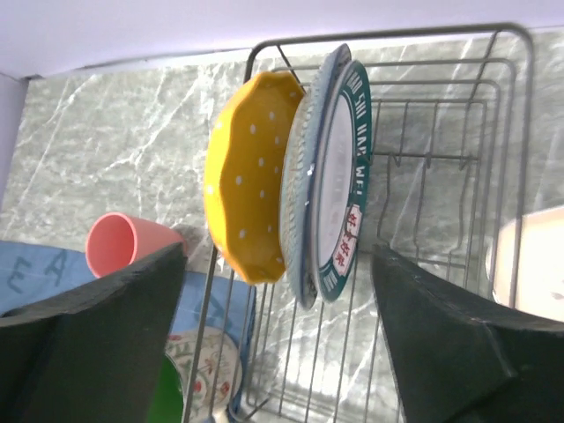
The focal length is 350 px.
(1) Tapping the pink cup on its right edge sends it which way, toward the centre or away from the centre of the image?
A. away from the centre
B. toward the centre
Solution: A
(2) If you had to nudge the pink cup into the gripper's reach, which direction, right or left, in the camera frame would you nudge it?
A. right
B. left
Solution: A
